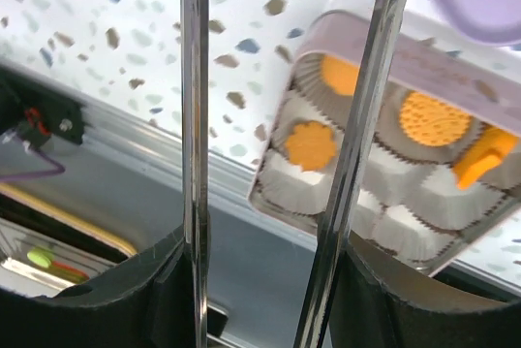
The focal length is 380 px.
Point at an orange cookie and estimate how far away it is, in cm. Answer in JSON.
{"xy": [310, 143], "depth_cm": 32.0}
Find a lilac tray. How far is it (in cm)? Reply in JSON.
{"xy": [499, 7], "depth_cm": 22.4}
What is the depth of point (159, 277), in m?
0.082
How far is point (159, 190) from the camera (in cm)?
49.4
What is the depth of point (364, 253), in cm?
9.7
